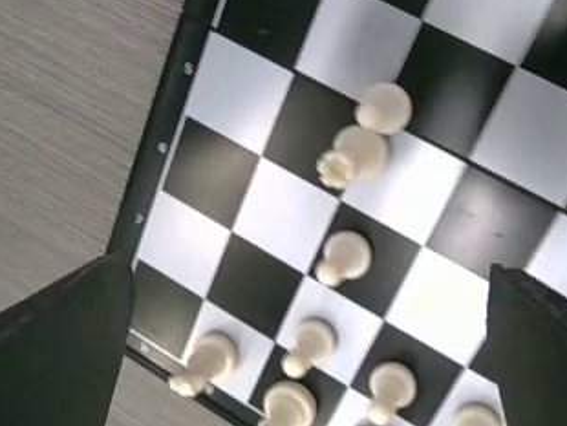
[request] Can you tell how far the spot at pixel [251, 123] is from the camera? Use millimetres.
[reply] 245 millimetres.
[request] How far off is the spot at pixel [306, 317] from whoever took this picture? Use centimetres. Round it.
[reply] 26 centimetres from the camera.
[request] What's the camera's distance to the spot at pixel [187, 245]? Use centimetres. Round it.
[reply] That's 27 centimetres.
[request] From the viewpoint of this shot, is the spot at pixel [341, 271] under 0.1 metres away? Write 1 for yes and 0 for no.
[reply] 0
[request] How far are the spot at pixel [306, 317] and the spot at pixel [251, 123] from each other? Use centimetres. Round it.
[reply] Somewhere around 7 centimetres.
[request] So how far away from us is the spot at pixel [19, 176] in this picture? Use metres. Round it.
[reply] Maybe 0.32 metres.
